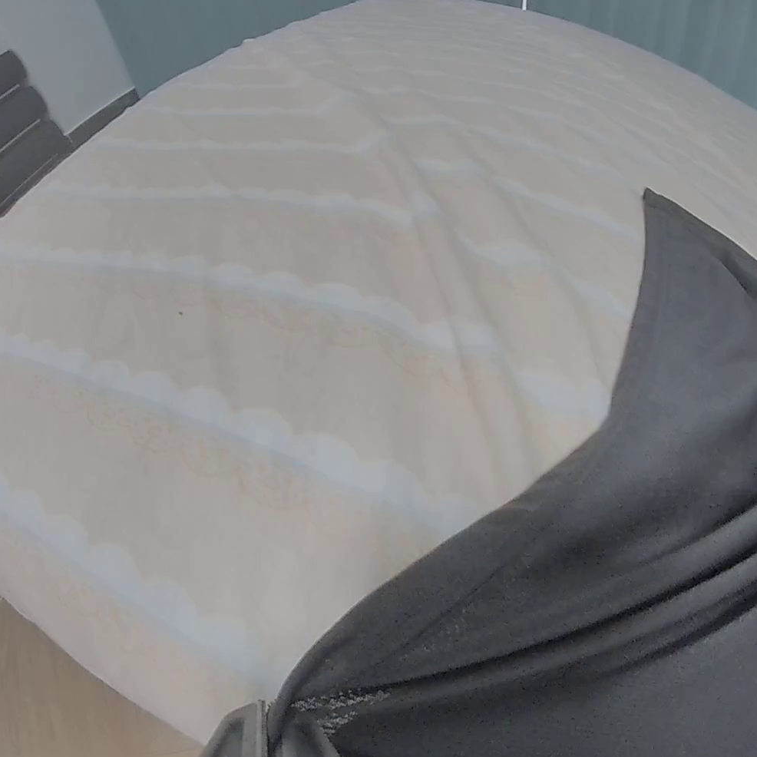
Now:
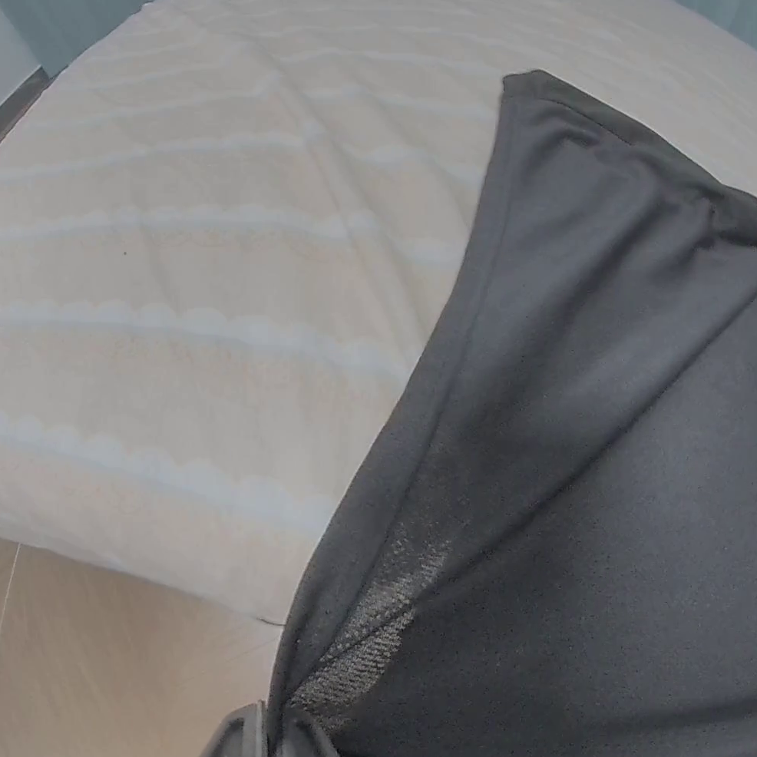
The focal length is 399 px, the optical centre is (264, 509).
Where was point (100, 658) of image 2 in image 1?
[74, 707]
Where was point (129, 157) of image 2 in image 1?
[205, 197]
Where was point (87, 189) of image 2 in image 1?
[151, 224]
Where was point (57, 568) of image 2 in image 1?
hidden
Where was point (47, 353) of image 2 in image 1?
[66, 417]
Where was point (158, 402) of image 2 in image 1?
[189, 523]
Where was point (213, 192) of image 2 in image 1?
[297, 259]
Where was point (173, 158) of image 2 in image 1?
[256, 208]
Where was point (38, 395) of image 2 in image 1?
[46, 467]
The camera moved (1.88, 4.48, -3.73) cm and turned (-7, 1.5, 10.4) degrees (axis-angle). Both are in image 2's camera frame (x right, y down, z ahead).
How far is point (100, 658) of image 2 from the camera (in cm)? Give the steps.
In image 1: (74, 707)
Lens distortion: too large to triangulate
Depth: about 64.5 cm
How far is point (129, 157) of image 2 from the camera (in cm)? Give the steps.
In image 1: (205, 197)
Lens distortion: too large to triangulate
Depth: about 23.0 cm
